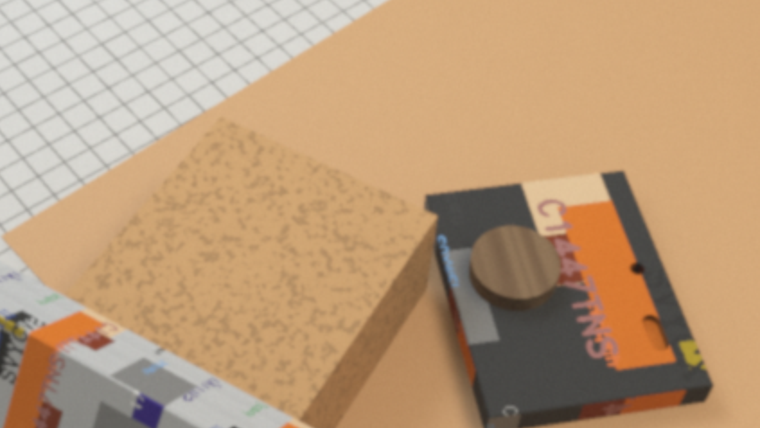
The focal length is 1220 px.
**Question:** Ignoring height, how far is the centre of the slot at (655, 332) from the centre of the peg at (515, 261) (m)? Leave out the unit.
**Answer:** 0.051

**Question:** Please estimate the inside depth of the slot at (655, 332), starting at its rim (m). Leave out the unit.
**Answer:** 0.003

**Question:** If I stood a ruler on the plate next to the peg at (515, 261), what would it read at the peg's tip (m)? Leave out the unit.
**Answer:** 0.008

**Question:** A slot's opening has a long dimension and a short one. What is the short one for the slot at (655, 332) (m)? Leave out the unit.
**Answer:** 0.006

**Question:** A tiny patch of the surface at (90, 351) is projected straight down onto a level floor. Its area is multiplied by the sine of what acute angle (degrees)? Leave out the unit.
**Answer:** 54

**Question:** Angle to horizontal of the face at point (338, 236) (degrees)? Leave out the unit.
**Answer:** 0

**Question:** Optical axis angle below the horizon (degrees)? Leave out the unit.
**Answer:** 52

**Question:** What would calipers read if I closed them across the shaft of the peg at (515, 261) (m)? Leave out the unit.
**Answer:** 0.030

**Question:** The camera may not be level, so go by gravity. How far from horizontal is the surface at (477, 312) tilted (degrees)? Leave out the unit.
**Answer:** 0

